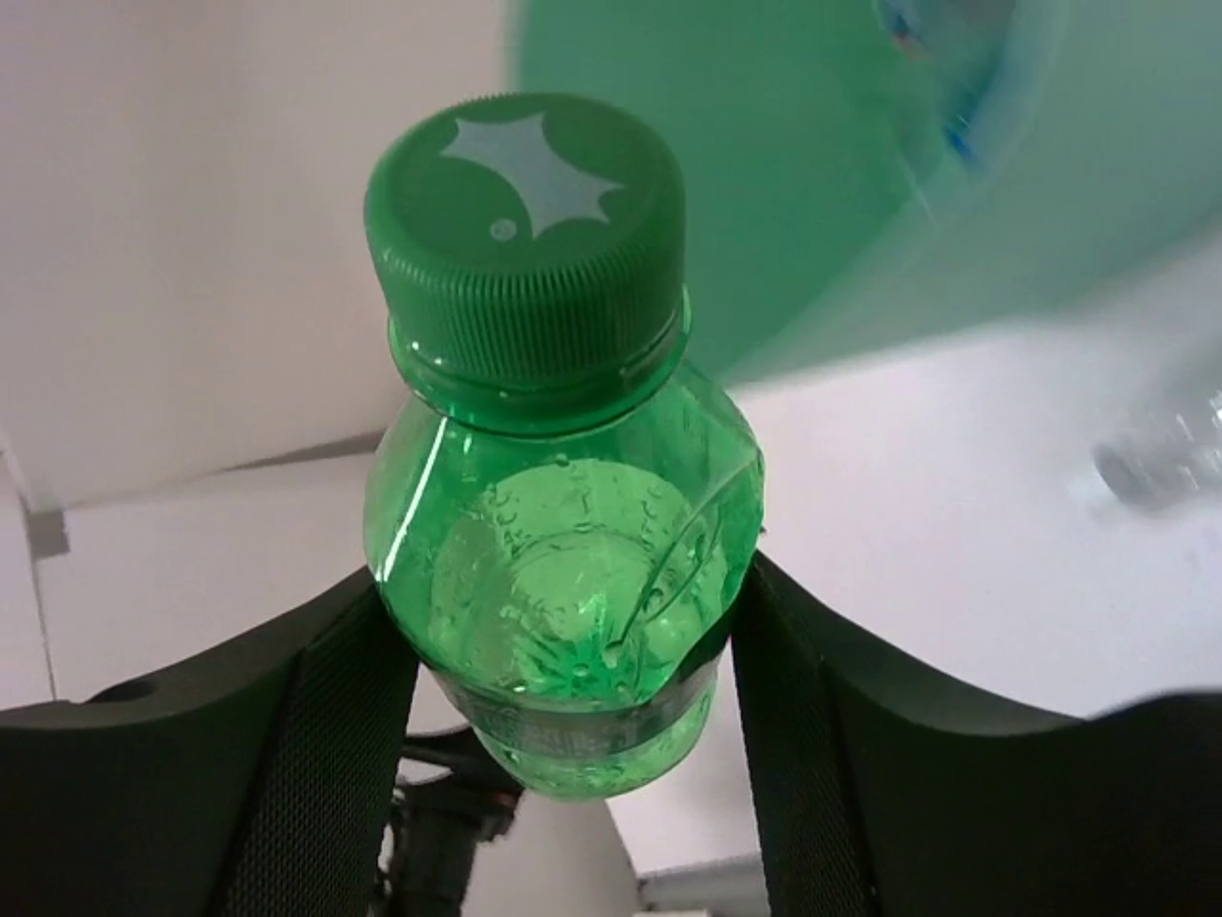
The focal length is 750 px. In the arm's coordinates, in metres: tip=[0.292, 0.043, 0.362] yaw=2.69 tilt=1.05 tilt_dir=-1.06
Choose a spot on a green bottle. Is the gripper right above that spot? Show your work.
Green bottle: at (566, 491)
Where the gripper would land: right of the picture
Offset right in the picture ≈ 0.038 m (measured in the arm's xy plane; from this camera angle, the point appears left of the landing spot)
Offset up in the picture ≈ 0.033 m
Picture right, in the arm's axes = (cos(yaw), sin(yaw)) = (cos(2.69), sin(2.69)) = (-0.900, 0.436)
Picture up, in the arm's axes = (-sin(yaw), cos(yaw)) = (-0.436, -0.900)
Move = offset right × picture right + offset up × picture up = 0.038 × (-0.900, 0.436) + 0.033 × (-0.436, -0.900) = (-0.049, -0.013) m
Target = tip + move = (0.292, 0.043) + (-0.049, -0.013) = (0.243, 0.030) m
Distance to move = √((-0.049)² + (-0.013)²) = 0.051 m
Lined up (within 0.02 m)? 0.051 ≥ 0.02, so no
